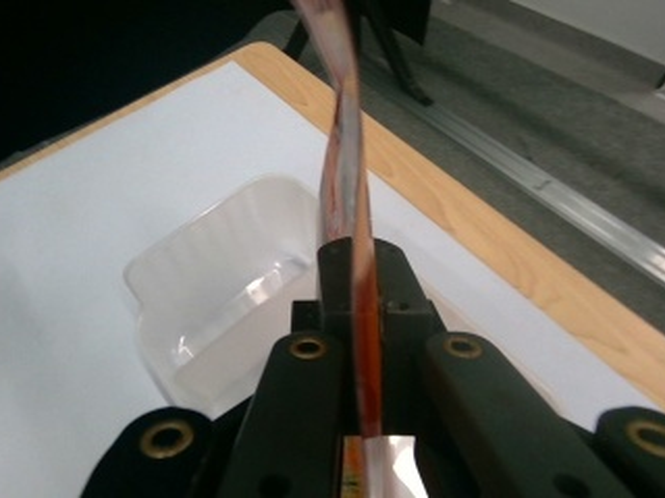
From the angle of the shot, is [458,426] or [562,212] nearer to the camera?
[458,426]

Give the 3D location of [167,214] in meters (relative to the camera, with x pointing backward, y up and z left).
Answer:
(-0.407, 0.031, 0.151)

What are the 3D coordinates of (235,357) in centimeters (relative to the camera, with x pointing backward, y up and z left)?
(-29.9, -7.3, 6.5)

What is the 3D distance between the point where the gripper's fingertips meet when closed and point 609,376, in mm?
284

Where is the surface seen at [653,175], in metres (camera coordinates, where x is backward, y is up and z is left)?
(-1.254, 0.201, -0.875)

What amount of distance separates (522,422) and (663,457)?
0.61 inches

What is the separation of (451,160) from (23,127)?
3.612 ft

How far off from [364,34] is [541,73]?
0.596 meters

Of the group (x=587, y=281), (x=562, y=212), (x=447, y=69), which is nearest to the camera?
(x=587, y=281)

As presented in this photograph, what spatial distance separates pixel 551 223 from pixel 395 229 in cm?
95.6

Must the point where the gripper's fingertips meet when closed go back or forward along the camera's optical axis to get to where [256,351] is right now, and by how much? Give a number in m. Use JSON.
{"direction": "forward", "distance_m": 0.201}

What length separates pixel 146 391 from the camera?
0.320 meters

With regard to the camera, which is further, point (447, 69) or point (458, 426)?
point (447, 69)

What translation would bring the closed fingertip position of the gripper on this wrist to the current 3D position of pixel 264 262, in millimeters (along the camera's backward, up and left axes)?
(-251, -2, 60)

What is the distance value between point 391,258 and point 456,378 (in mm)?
41

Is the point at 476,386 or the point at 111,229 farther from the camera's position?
the point at 111,229

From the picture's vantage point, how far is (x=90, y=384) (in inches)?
12.78

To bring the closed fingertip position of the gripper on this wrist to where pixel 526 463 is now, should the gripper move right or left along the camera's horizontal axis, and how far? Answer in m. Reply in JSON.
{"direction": "right", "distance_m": 0.017}

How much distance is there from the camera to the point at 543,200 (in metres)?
1.232

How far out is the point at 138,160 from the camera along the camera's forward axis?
1.464ft

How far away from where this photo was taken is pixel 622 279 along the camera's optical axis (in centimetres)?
109.7

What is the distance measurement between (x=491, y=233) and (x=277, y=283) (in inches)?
7.60

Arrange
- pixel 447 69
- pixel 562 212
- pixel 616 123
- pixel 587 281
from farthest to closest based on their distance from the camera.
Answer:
pixel 447 69 > pixel 616 123 > pixel 562 212 > pixel 587 281

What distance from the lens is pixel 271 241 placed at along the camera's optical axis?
0.352 m

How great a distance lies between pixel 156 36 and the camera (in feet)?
3.716

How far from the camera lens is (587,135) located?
4.409ft

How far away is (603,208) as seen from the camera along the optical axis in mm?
1206
